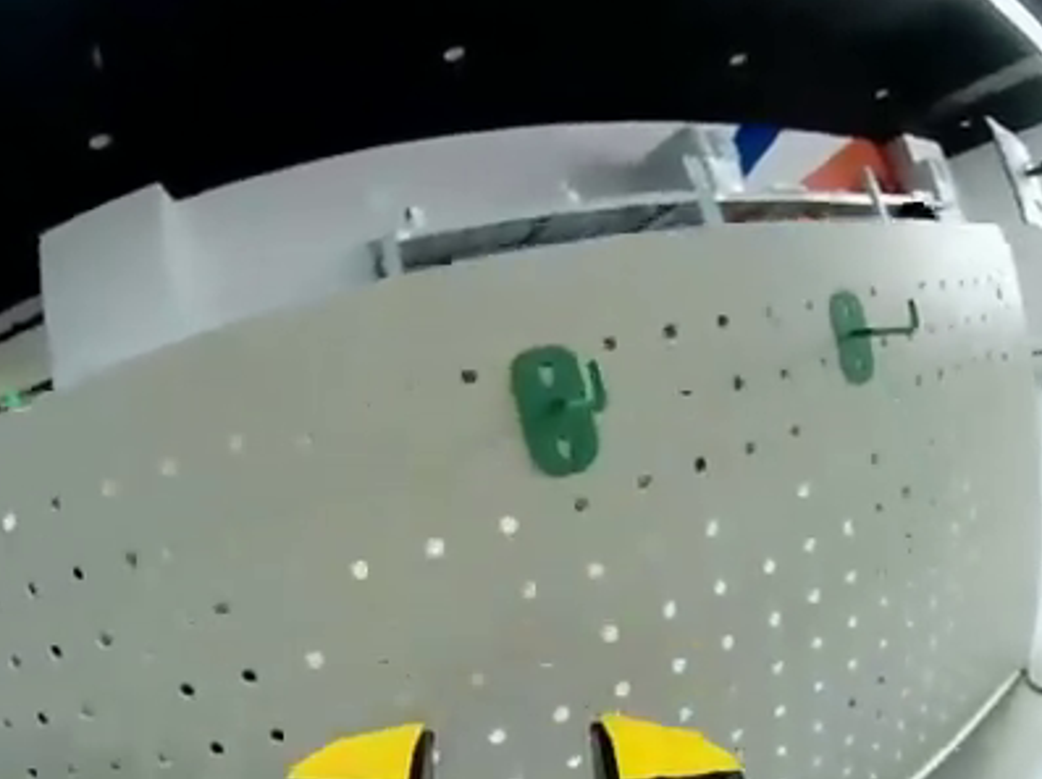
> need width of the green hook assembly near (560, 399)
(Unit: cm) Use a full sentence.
The width of the green hook assembly near (560, 399) is 3.1 cm.
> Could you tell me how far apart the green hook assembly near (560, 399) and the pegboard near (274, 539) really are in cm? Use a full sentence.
As the crow flies, the green hook assembly near (560, 399) to the pegboard near (274, 539) is 10.6 cm.
